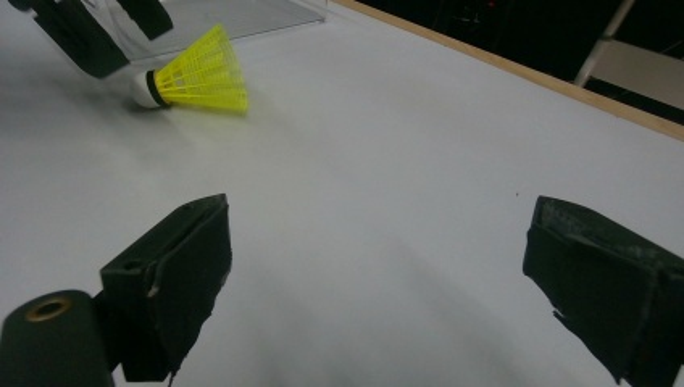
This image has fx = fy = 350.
Of the shuttlecock at pixel [197, 76] and point [157, 281], which one is farther from the camera? Reply in plain English.

Of point [157, 281] and the shuttlecock at pixel [197, 76], the one sitting further away is the shuttlecock at pixel [197, 76].

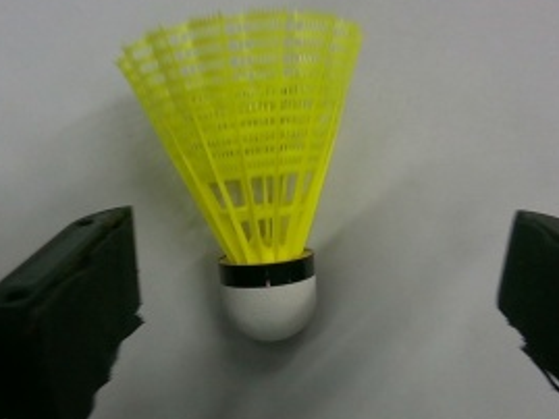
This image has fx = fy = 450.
Of point [240, 295] and point [454, 399], which one is farther from the camera? Reply in plain English.

Of point [454, 399] and point [240, 295], the one sitting further away is point [454, 399].

